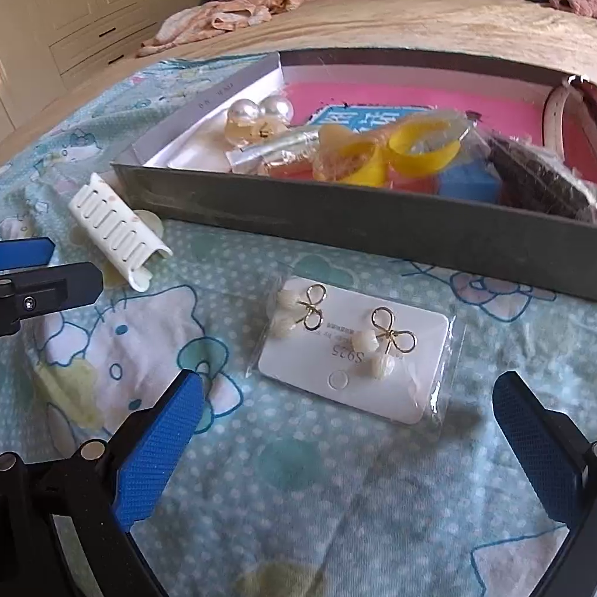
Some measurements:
approx. length of the bagged earring card:
6.9 cm.
required jaw opening for the bagged earring card:
4.0 cm.
closer one (the bagged earring card, the shallow box):
The bagged earring card.
